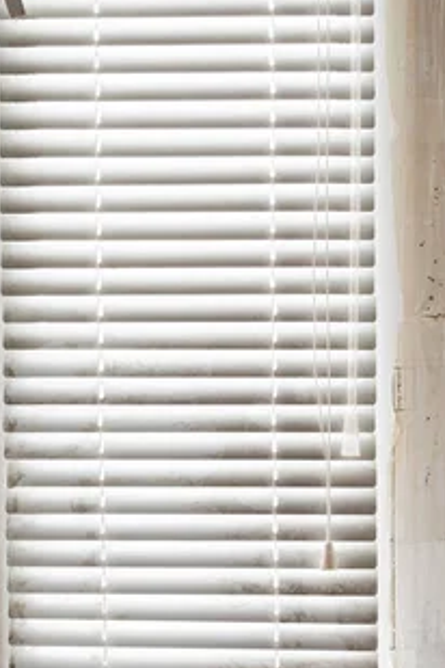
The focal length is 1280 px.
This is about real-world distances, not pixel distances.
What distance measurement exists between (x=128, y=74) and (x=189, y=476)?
406mm

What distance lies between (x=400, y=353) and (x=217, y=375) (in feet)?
0.60

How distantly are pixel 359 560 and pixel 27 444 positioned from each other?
1.16ft

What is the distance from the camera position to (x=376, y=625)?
127 centimetres

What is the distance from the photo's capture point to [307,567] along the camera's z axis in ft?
4.16

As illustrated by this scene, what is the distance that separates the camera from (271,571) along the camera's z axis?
1270 mm

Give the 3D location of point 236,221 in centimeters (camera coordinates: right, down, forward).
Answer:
(1, -11, 128)

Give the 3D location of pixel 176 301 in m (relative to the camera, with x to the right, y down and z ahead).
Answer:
(-0.05, -0.03, 1.28)

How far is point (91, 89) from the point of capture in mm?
1279

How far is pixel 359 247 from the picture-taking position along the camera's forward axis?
129cm

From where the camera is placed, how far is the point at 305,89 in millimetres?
1288

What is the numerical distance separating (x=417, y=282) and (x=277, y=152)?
191mm

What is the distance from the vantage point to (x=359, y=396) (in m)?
1.29

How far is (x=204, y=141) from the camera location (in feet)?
4.20

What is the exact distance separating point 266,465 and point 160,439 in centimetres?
11

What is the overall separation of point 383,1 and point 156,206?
1.00ft

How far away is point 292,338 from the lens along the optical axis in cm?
128

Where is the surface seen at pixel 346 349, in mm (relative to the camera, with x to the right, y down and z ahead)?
(124, 16, 1285)
